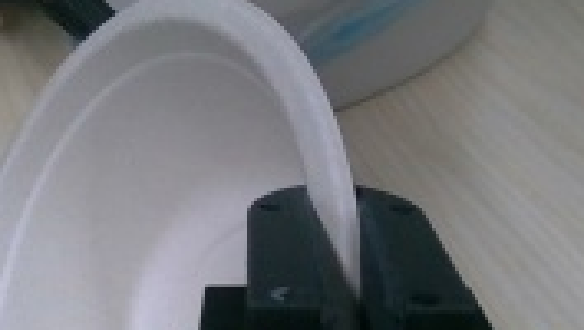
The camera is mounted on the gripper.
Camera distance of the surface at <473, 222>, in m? 0.319 metres
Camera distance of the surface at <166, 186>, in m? 0.191 metres
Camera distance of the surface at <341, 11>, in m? 0.264 metres
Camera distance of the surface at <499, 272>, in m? 0.307 metres
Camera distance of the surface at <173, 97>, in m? 0.181 metres
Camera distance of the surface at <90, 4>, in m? 0.328 metres
